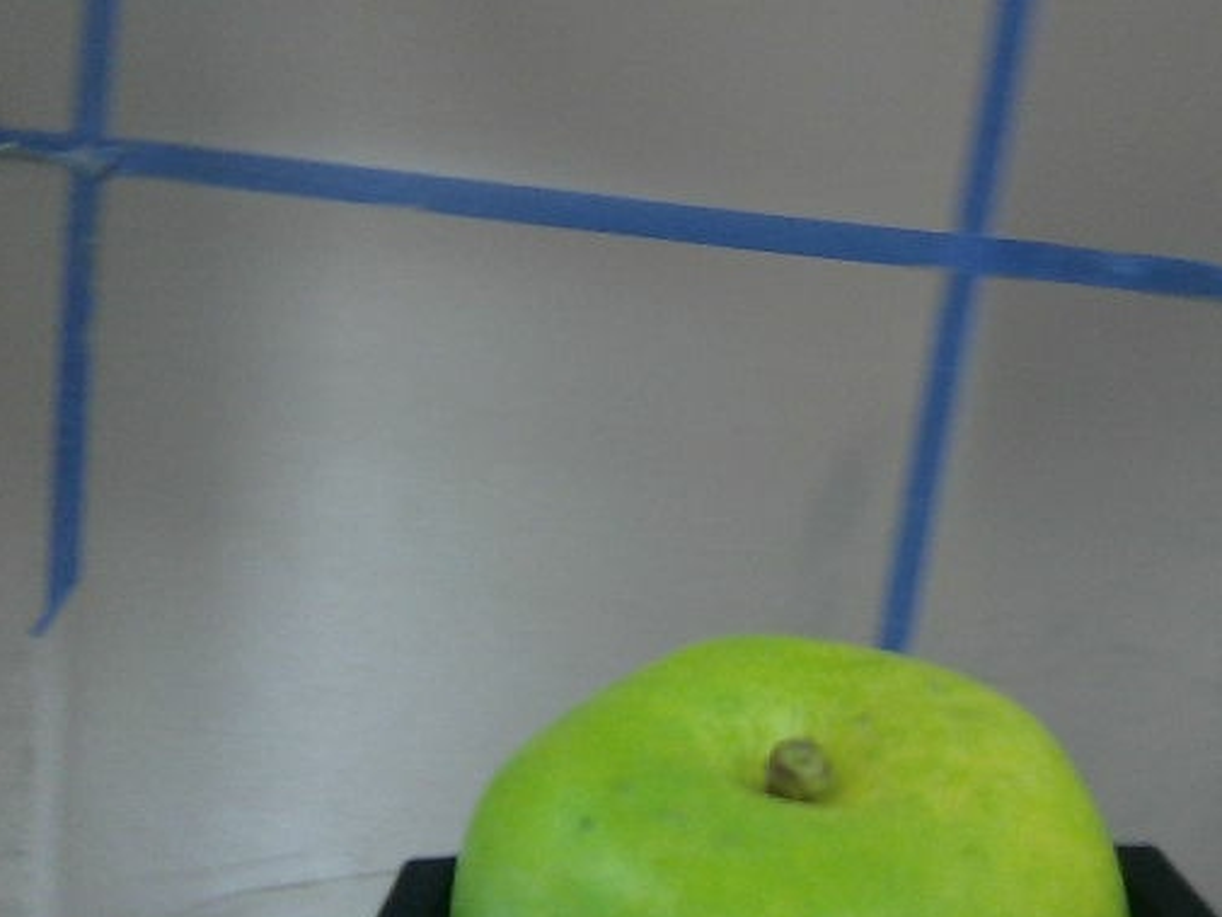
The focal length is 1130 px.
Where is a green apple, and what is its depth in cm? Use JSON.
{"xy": [787, 848], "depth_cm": 12.2}
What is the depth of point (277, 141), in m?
0.308
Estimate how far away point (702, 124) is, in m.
0.303
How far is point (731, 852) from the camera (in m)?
0.122
